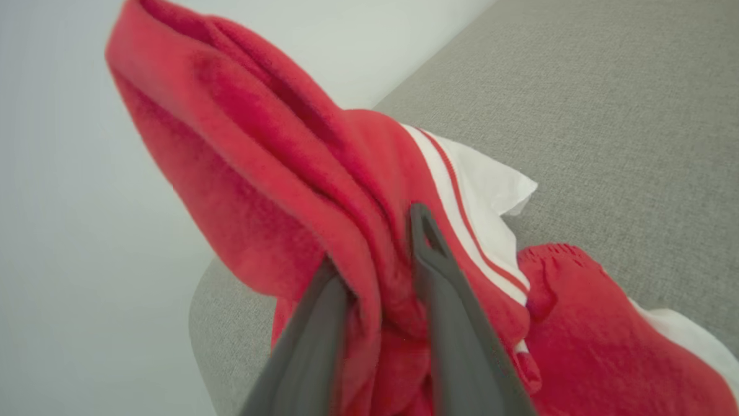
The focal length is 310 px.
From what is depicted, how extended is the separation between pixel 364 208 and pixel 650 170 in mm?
216

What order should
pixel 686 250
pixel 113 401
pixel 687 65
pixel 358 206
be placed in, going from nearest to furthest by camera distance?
pixel 358 206
pixel 686 250
pixel 687 65
pixel 113 401

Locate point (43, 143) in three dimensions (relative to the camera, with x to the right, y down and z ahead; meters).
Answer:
(-0.291, -0.057, 0.263)

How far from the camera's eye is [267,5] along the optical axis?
33.2cm

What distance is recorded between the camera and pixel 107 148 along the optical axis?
11.71 inches

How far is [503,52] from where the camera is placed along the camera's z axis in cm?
32.4

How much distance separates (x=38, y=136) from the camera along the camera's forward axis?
259mm

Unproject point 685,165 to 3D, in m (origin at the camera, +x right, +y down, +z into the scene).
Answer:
(0.201, -0.027, 0.188)

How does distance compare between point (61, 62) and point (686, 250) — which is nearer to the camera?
point (686, 250)

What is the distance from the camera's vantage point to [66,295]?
0.330 meters

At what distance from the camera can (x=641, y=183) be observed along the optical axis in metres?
0.192

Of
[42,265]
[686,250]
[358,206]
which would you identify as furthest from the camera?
[42,265]

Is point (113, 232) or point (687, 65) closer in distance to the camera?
point (687, 65)

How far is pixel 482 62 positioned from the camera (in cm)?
32.8

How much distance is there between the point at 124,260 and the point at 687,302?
0.489 metres

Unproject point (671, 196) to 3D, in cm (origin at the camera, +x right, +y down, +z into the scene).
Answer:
(18.2, -0.7, 18.0)

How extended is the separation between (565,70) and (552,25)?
8.3 cm

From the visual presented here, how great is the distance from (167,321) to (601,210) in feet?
1.680

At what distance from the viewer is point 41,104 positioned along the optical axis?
25.1 cm

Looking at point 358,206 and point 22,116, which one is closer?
point 358,206

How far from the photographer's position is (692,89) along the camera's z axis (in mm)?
217

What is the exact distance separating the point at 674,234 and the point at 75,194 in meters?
0.478
